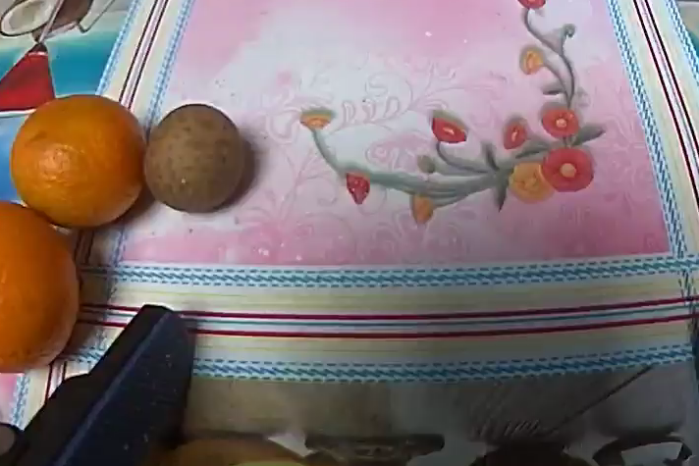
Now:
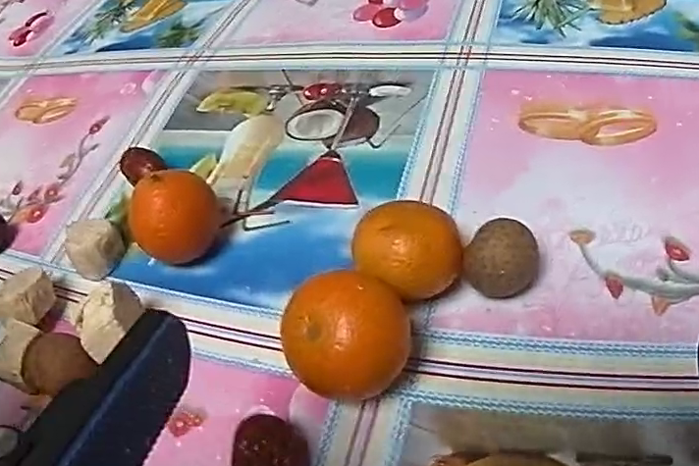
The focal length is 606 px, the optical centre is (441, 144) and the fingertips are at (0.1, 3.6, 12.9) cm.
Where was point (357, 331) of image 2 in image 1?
out of view
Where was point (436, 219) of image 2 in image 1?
[100, 118]
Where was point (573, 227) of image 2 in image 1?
[307, 106]
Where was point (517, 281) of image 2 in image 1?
[213, 190]
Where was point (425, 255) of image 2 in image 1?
[82, 170]
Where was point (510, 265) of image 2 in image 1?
[193, 171]
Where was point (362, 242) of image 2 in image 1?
[16, 160]
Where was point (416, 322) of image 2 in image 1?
[104, 255]
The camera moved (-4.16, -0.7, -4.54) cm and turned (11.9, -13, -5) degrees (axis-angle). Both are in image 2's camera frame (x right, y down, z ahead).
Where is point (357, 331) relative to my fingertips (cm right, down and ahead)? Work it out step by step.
Same point in image 1: out of view, so can't triangulate
Estimated depth ≈ 13.6 cm
Right of the camera ≈ -2.0 cm
Down from the camera ≈ 4.4 cm
From the fingertips = (right, down, depth) - fingertips = (-2.0, 4.4, 13.6) - (0.1, 3.6, 12.9) = (-2.1, 0.8, 0.7) cm
Would closing now pinch that exact spot? maybe
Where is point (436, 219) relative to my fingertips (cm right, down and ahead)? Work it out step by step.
Same point in image 1: (100, 118)
Lens distortion: too large to triangulate
Estimated depth ≈ 16.3 cm
Right of the camera = (x - centre x) * depth / focal length = (436 - 441) * 16.3 / 606 = -0.1 cm
Down from the camera = (y - centre y) * depth / focal length = (219 - 144) * 16.3 / 606 = 2.0 cm
From the fingertips = (right, down, depth) - fingertips = (-0.1, 2.0, 16.3) - (0.1, 3.6, 12.9) = (-0.2, -1.6, 3.4) cm
Would closing now pinch that exact spot? no
